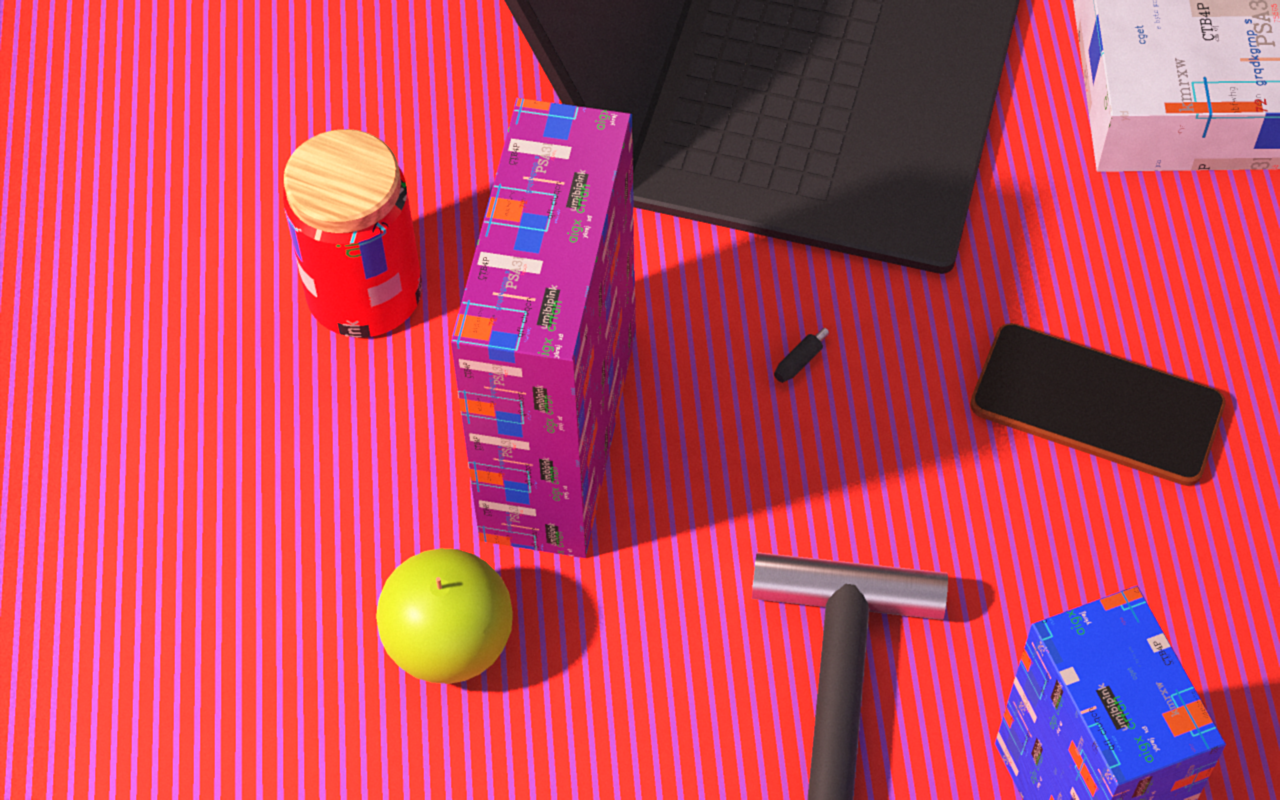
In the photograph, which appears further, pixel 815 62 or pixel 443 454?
pixel 815 62

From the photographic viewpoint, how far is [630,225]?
52.55 inches

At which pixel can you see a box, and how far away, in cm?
[548,326], 119.1 cm

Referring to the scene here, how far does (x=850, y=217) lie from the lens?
4.848 ft

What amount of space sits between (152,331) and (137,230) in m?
0.079

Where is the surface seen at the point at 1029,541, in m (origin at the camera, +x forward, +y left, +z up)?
(1.370, -0.229, -0.083)

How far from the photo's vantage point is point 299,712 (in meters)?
1.318

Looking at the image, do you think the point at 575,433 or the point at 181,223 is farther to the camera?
the point at 181,223

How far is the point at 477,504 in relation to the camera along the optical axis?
1333 mm

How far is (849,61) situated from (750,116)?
8.1 centimetres

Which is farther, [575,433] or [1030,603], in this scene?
[1030,603]

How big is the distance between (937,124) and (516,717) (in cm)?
48.7

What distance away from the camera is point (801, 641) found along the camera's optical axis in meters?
1.338

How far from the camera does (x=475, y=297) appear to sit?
1201mm

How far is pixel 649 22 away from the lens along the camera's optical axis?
59.52 inches

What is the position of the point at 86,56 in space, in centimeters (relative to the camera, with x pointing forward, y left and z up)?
(156.7, 37.1, 23.1)

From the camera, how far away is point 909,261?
1464 millimetres

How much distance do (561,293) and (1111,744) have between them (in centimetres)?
35.6

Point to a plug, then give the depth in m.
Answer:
[800, 356], 1.424 m
